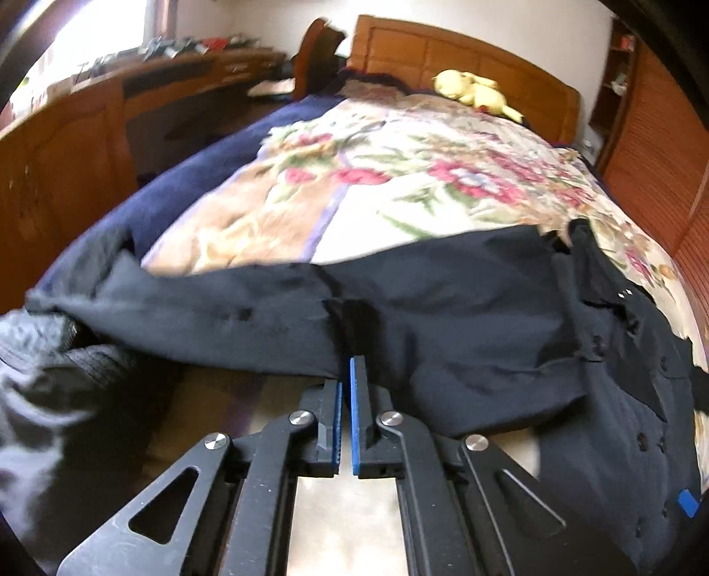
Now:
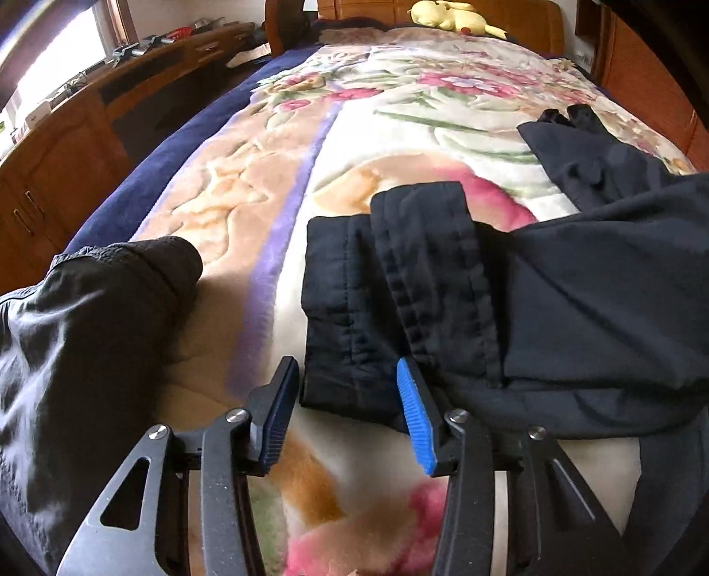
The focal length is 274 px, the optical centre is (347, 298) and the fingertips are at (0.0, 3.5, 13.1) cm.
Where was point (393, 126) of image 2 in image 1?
[393, 237]
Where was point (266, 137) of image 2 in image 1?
[264, 216]
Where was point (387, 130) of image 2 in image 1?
[385, 242]
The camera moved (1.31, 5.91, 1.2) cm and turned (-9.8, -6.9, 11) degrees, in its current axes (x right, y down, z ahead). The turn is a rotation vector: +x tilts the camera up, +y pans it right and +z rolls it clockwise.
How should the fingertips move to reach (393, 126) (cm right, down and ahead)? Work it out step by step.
In image 1: (393, 237)
Lens distortion: too large to triangulate
Depth by eye ≈ 24.2 cm
Right of the camera ≈ 4.8 cm
Down from the camera ≈ -18.0 cm
Offset = (right, down, depth) − fingertips = (4.8, -18.0, 24.2) − (0.0, 3.5, 13.1) = (4.8, -21.5, 11.1) cm
Would closing now pinch that exact spot? no
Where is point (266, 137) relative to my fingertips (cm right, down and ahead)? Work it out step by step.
In image 1: (264, 216)
Lens distortion: too large to triangulate
Depth by eye ≈ 25.4 cm
Right of the camera ≈ -8.9 cm
Down from the camera ≈ -17.7 cm
Offset = (right, down, depth) − fingertips = (-8.9, -17.7, 25.4) − (0.0, 3.5, 13.1) = (-8.9, -21.2, 12.3) cm
Would closing now pinch that exact spot? no
